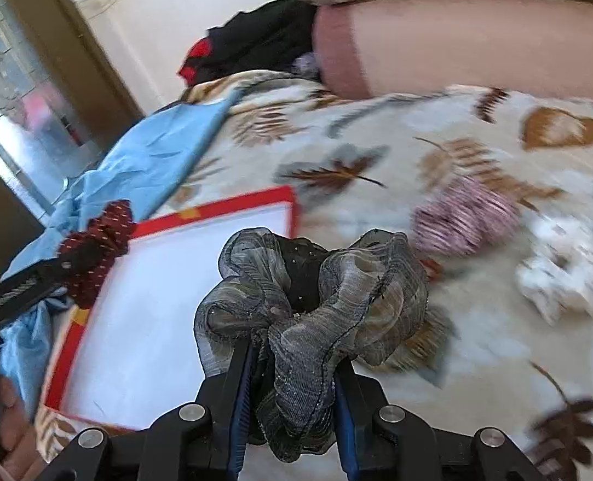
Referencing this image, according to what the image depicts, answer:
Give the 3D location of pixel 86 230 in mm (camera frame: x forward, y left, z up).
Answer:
(232, 168, 11)

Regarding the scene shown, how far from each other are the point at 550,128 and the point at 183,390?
512 mm

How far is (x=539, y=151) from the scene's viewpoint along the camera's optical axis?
1.011 feet

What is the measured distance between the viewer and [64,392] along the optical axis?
281mm

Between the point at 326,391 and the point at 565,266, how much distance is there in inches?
8.89

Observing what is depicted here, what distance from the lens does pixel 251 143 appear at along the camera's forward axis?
545 mm

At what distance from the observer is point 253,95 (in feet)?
2.145

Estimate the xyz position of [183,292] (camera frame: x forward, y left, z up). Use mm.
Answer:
(333, 118, -53)

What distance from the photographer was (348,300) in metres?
0.103

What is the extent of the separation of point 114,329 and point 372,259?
0.330 meters

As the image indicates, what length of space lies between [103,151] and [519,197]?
1.270 metres

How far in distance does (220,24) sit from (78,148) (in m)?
0.652

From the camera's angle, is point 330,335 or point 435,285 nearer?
point 330,335

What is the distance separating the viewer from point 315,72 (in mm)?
652

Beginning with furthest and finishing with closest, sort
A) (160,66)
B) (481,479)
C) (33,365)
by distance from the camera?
1. (160,66)
2. (33,365)
3. (481,479)

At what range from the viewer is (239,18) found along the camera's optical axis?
739 millimetres

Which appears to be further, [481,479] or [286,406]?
[286,406]

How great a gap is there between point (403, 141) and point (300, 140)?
0.158 meters

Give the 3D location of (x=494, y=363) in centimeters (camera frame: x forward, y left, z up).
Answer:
(19.3, -13.9, -8.3)

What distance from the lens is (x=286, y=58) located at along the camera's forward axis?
2.196 feet

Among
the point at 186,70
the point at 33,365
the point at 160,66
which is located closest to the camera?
the point at 33,365

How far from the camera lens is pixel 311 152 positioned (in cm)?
46.1
